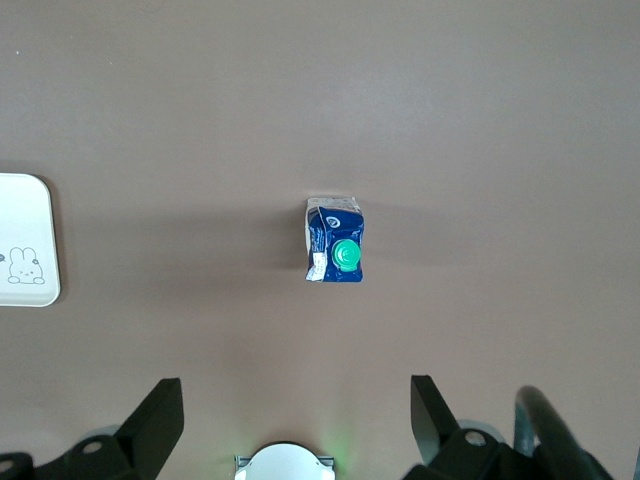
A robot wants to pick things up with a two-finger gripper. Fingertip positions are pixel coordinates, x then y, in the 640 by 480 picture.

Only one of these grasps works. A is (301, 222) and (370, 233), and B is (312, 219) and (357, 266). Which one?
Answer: A

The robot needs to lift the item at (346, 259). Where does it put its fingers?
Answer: [[301, 242], [368, 244]]

